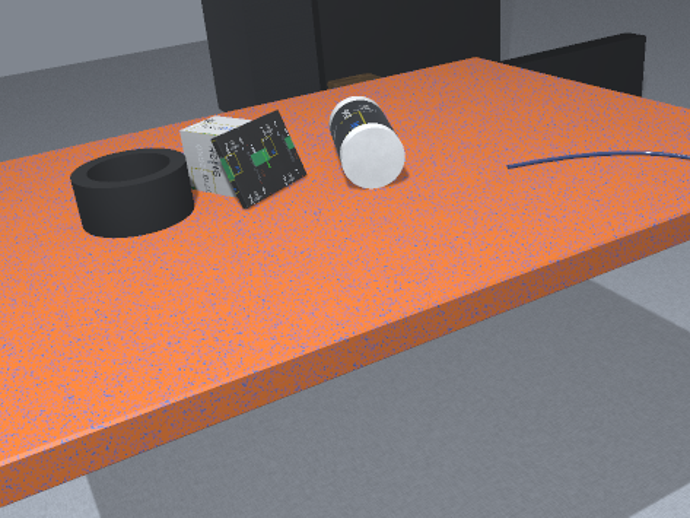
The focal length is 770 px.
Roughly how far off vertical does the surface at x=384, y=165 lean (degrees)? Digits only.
0

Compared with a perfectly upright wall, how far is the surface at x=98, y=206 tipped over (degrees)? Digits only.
0

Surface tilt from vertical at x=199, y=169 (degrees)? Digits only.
0

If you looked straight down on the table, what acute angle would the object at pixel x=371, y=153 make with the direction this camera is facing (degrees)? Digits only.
4

